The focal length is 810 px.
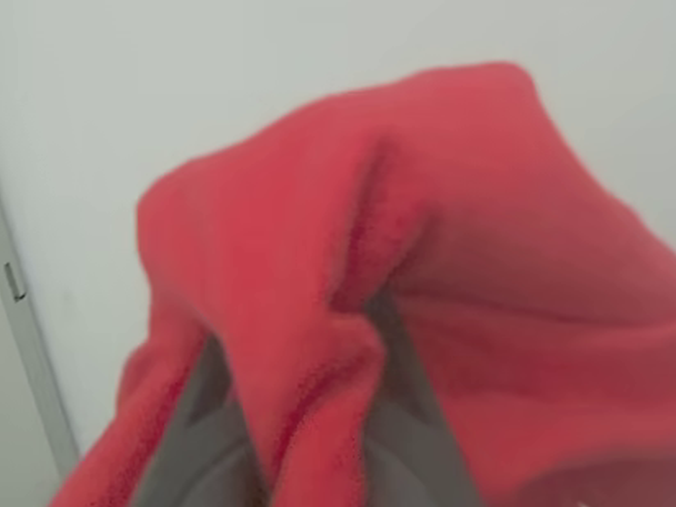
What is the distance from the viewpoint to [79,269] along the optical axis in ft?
2.29

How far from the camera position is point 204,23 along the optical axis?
0.57 m

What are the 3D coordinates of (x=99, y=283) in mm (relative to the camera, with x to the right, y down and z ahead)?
(-206, 25, 697)

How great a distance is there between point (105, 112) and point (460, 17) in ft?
0.95

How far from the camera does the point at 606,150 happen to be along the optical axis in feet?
1.65

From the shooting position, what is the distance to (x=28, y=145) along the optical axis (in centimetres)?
67.0

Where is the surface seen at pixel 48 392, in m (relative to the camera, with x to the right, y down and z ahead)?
(-0.255, 0.123, 0.710)

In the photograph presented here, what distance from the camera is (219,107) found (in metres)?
0.59

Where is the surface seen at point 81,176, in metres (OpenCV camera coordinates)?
(-0.211, -0.064, 0.661)

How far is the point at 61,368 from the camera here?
73.9cm

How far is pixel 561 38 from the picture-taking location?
49.0 centimetres

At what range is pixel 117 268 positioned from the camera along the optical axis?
685 mm

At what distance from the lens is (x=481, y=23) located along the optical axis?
1.648 feet
